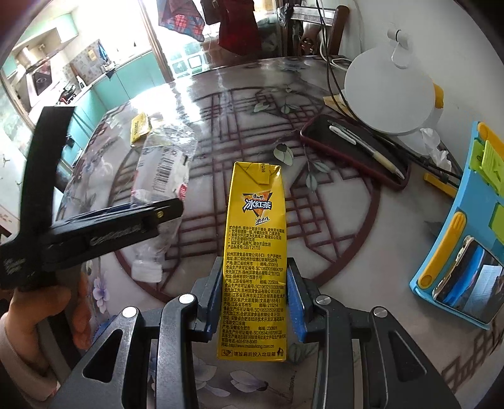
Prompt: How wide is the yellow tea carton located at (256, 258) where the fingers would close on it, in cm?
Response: It's about 3.6 cm across.

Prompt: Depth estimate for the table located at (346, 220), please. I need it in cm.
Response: About 20.0 cm.

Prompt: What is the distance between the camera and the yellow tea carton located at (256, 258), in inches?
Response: I'd estimate 4.2 in.

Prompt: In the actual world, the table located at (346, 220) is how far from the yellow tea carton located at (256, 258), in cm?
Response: Roughly 14.0 cm in a straight line.

